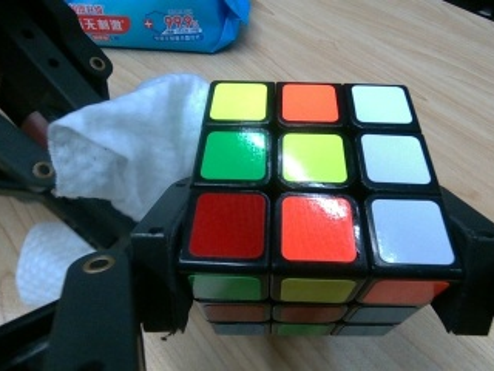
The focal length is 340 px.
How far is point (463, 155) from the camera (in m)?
0.222
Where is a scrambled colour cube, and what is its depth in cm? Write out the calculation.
Pixel: (314, 163)
Opposite edges: (189, 207), (443, 207)
Size in pixels = 443 - 189 = 254 px
Actual size ≈ 5.2 cm
Depth = focal length * actual size / size in pixels = 340 * 5.2 / 254 = 7.0 cm
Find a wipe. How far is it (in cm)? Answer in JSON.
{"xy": [128, 155], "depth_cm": 9.5}
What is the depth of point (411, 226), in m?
0.066
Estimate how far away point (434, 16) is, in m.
0.360
